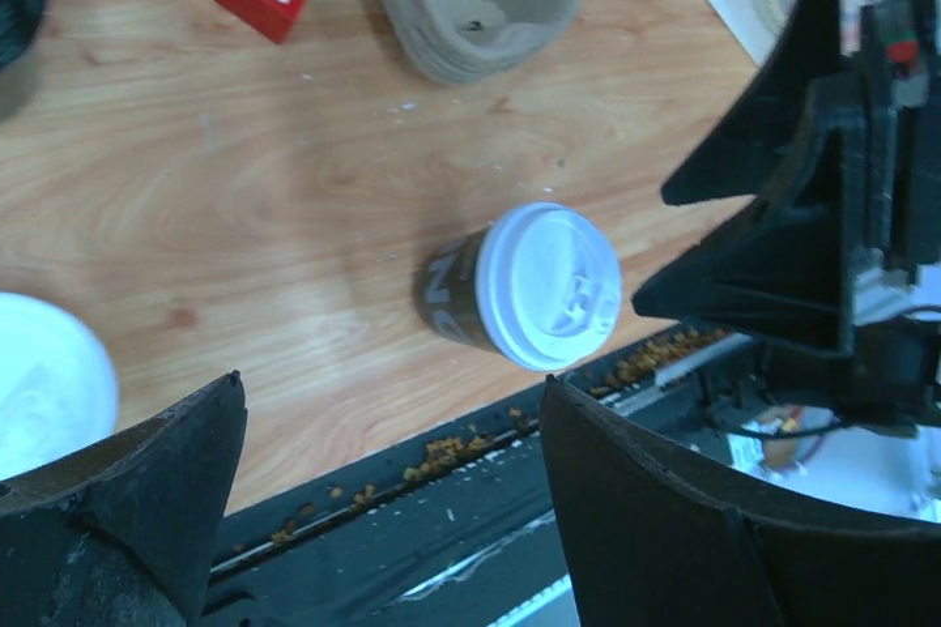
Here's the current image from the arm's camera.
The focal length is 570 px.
the white lid at (546,273) distance along gripper axis: 12.0cm.
lateral correction for the white lid at (546,273): Right.
